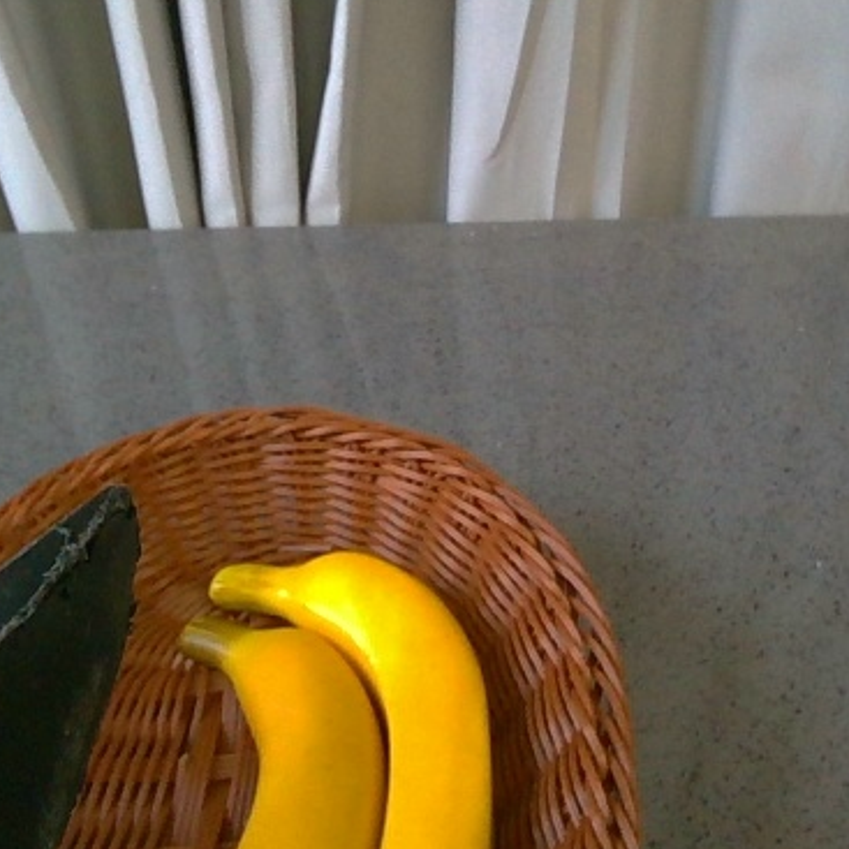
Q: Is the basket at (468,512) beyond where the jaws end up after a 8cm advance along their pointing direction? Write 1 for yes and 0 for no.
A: 1
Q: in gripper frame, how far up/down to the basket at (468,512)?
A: down 16.5cm
